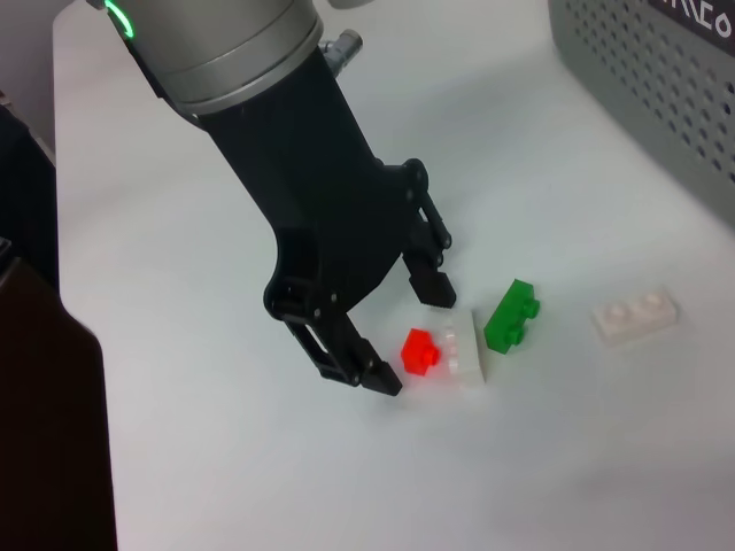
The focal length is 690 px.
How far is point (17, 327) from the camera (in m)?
0.773
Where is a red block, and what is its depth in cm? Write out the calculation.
Position in the image: (420, 350)
Opposite edges: (416, 374), (427, 331)
Size in pixels = √((427 - 416)² + (374 - 331)²) = 44 px
Actual size ≈ 2.1 cm
Depth = focal length × actual size / size in pixels = 690 × 2.1 / 44 = 32.9 cm
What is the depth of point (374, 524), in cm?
28.8
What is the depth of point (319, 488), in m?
0.304
